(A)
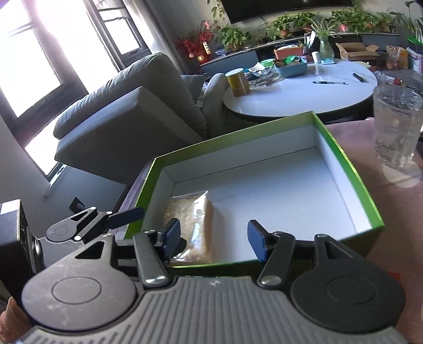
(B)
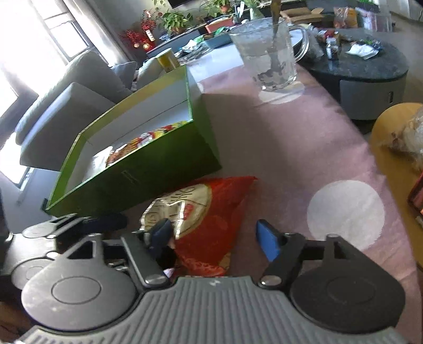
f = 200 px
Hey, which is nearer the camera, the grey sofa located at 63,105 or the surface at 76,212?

The surface at 76,212

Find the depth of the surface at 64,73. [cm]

Approx. 46.0 centimetres

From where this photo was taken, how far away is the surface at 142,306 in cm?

Approx. 4.3 centimetres

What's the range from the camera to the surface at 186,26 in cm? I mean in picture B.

Approx. 179.3 centimetres

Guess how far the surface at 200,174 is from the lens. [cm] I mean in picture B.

Approx. 22.4 centimetres

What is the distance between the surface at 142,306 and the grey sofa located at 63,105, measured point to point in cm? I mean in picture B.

Approx. 63.5 centimetres

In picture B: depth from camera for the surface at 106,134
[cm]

Approx. 37.8 centimetres

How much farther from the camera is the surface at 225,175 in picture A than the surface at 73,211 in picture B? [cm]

10.5 centimetres

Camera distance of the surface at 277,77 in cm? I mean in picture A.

Approx. 86.4 centimetres

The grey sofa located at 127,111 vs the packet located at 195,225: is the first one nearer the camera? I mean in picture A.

No

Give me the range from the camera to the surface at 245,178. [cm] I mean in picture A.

Approx. 31.8 centimetres

